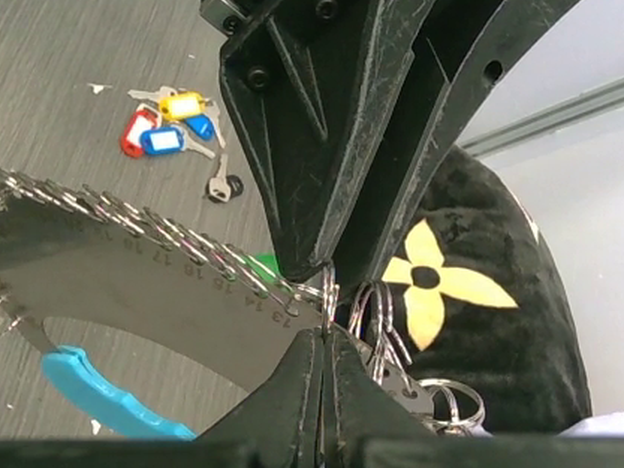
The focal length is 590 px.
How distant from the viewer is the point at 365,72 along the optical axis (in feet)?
0.496

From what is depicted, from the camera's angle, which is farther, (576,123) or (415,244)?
(576,123)

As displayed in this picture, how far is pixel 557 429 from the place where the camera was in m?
0.498

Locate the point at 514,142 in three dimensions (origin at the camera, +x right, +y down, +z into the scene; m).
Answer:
(0.347, -0.156, 1.007)

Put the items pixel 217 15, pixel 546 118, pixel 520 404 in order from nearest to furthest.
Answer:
pixel 217 15 < pixel 520 404 < pixel 546 118

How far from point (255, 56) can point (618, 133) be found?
0.849m

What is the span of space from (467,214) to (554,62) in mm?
424

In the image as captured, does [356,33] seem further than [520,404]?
No

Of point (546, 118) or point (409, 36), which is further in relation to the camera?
point (546, 118)

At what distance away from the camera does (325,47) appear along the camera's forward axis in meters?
0.176

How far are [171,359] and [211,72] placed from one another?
0.985ft

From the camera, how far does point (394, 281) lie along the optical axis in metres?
0.551

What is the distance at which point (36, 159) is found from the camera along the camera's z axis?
1.498 feet

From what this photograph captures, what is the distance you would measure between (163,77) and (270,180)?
44.1 cm

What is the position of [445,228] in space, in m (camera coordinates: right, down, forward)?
(0.135, -0.006, 0.591)

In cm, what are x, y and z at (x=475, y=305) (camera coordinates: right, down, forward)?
(15.0, 6.6, 53.3)

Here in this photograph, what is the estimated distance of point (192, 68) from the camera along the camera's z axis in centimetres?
60.2

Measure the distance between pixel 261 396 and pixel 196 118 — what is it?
0.514 meters

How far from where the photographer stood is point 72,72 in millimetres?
501

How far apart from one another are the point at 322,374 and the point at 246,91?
107mm

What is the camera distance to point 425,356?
51.0 centimetres

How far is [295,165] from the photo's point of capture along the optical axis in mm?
167

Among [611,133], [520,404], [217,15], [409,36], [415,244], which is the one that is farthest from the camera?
[611,133]
